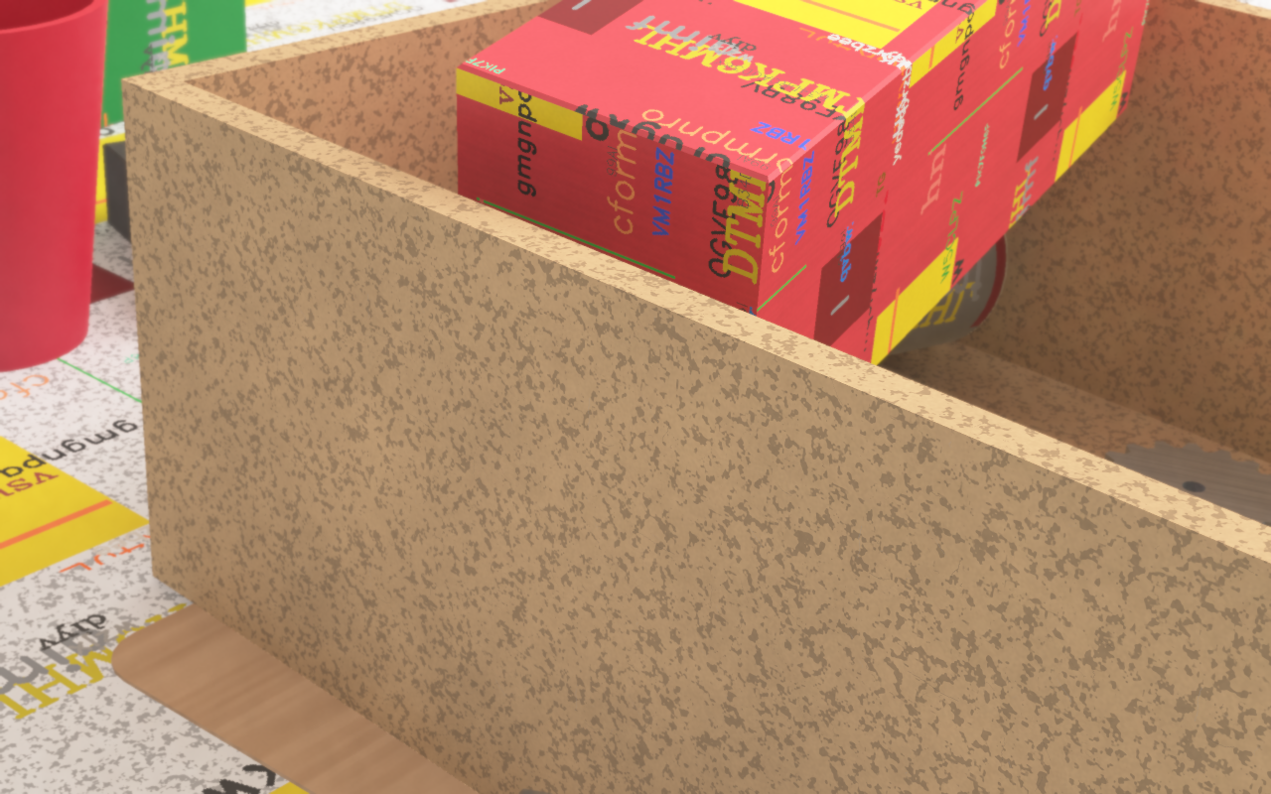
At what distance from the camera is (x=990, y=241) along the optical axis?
473mm

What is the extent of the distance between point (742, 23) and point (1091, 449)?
20.5cm

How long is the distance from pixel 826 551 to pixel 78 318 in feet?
1.071

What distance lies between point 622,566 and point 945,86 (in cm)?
12.3

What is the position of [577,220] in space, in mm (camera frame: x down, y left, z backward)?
(-33, 11, -383)

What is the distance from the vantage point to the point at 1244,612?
0.890 ft

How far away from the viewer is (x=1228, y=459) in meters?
0.530

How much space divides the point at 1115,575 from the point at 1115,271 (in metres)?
0.296

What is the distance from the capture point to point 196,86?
0.427m

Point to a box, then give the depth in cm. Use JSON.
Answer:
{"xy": [793, 141], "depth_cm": 36.3}

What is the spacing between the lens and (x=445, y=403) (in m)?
0.379

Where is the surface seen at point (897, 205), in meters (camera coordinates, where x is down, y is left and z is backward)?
(-0.038, -0.053, -0.411)

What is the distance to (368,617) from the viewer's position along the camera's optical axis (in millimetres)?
418

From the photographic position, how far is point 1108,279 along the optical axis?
22.40 inches

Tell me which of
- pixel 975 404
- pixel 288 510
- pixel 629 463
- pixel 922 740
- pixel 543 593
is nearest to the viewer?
pixel 922 740

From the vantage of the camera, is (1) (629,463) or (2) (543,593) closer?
(1) (629,463)

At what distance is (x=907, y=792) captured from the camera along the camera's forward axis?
325mm

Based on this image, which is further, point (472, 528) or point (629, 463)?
point (472, 528)
